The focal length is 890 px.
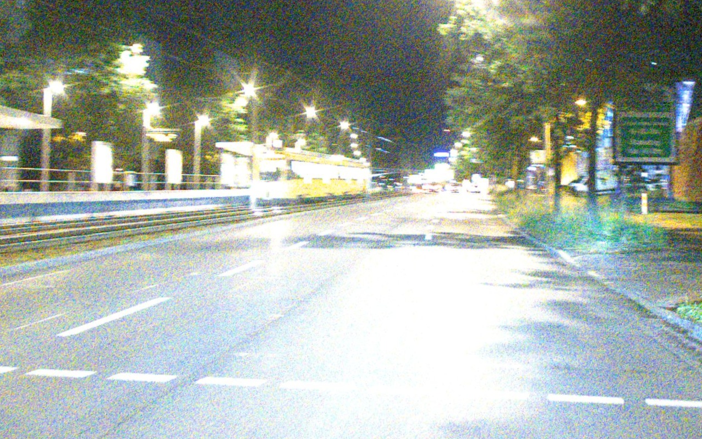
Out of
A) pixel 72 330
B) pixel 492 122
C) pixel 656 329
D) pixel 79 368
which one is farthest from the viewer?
pixel 492 122

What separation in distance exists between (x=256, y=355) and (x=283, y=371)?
78 centimetres

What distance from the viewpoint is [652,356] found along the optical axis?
27.8ft

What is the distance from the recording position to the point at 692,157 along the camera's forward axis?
54.5 meters

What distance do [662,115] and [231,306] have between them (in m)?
48.0

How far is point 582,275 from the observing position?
53.7ft

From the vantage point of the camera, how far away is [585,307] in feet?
38.6

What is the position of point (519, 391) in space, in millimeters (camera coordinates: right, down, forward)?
(1297, 1267, 6872)

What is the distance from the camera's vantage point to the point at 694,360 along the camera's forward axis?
827 cm

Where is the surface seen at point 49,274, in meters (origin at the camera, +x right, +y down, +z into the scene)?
(-4.77, 0.82, 14.29)

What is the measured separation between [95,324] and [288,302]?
2879mm

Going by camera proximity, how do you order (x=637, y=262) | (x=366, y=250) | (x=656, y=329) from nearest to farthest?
1. (x=656, y=329)
2. (x=637, y=262)
3. (x=366, y=250)

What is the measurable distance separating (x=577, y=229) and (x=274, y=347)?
17.7 meters

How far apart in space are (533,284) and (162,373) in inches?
337

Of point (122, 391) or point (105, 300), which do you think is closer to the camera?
point (122, 391)

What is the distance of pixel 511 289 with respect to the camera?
1398cm

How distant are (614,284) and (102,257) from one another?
9.60 m

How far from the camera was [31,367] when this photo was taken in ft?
24.8

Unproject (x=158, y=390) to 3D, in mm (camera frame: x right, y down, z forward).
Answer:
(-1466, 1243, 6891)

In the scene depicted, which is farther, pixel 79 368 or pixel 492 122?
pixel 492 122

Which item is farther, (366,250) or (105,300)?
(366,250)

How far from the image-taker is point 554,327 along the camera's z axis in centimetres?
1016

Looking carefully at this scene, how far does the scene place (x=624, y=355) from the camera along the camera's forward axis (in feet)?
28.0
